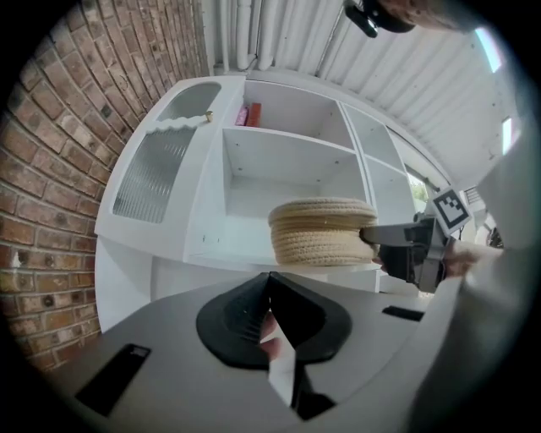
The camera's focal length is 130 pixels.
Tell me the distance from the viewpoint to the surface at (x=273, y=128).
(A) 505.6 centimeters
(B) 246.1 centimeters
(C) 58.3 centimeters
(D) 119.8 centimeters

C

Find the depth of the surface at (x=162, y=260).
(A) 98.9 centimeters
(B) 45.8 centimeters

B

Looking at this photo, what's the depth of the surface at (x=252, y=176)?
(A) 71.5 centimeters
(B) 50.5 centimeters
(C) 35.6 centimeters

B

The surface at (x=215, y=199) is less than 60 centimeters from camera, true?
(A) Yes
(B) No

A

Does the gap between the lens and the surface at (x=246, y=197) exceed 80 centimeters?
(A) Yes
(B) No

B

